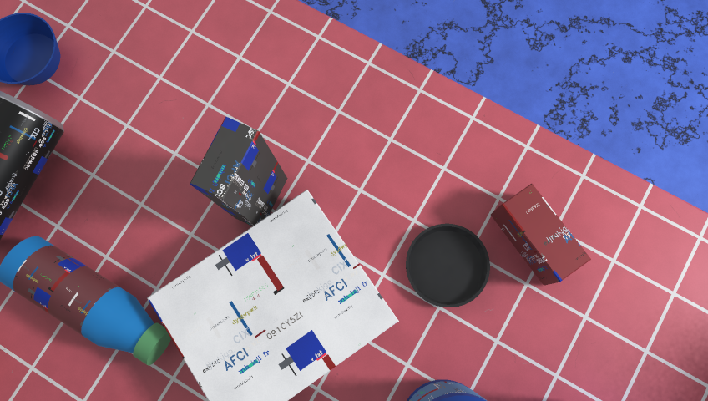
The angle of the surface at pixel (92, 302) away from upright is 73 degrees.
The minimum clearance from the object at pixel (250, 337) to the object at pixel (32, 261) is 0.005m.
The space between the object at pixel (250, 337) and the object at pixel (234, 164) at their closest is 0.004m.
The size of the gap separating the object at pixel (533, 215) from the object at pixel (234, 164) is 0.176m.
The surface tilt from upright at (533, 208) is 90 degrees.
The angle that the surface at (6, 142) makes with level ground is 38 degrees.
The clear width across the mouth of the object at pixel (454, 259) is 0.064m.
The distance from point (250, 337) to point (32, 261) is 0.183m.
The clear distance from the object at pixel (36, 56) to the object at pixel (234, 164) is 0.207m.
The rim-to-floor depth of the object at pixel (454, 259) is 0.009m.
